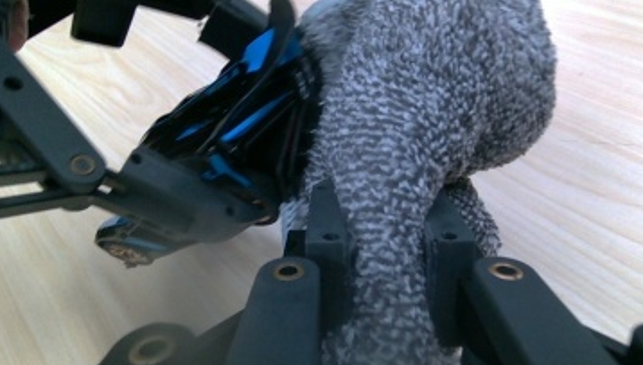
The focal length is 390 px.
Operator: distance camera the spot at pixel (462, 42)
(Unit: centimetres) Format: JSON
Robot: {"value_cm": 8.7}
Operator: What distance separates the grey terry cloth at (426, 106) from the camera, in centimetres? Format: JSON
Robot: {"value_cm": 8.6}
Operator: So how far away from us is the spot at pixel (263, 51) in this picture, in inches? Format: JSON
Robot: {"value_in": 5.0}
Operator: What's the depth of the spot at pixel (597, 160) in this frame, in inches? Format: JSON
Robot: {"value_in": 8.4}
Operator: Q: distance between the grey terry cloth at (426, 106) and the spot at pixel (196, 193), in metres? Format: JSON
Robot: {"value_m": 0.063}
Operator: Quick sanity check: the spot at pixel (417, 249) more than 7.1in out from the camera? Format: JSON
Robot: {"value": false}
